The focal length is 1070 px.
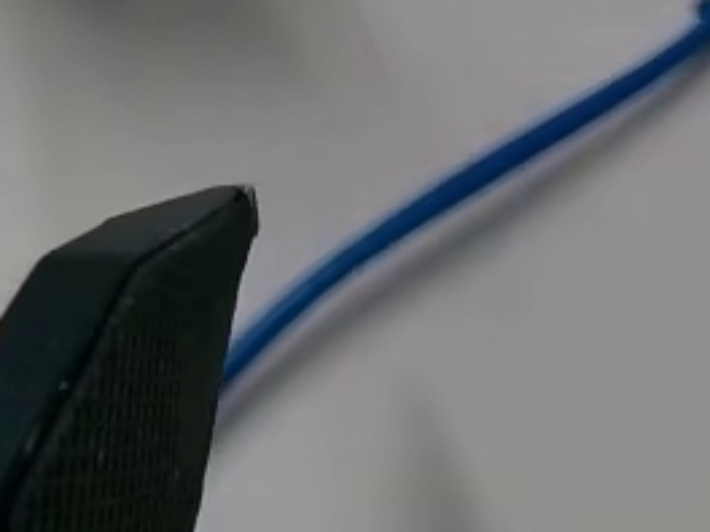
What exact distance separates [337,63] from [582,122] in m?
0.05

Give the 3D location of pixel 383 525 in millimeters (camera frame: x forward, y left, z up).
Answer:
(146, -4, -34)

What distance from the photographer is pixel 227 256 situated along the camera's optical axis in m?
0.10

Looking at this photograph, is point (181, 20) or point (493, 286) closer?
point (493, 286)

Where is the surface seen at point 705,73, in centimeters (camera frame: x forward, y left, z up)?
(17.6, -6.1, 3.3)

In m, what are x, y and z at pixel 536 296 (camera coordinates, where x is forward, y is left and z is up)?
(0.160, -0.027, -0.005)

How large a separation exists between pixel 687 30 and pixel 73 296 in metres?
0.14

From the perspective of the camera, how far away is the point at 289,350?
0.542 ft

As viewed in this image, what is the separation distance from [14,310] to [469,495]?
83 millimetres

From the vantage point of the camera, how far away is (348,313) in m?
0.17

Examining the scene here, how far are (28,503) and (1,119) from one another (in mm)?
168

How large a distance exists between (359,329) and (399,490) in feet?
0.09

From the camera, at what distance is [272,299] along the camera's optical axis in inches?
6.76

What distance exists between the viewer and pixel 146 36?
22.2 centimetres

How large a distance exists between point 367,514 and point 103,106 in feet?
0.34

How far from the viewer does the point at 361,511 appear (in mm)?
148

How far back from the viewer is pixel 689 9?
186 mm

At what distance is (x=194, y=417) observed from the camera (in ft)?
0.30

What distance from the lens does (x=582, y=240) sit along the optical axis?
0.537 feet
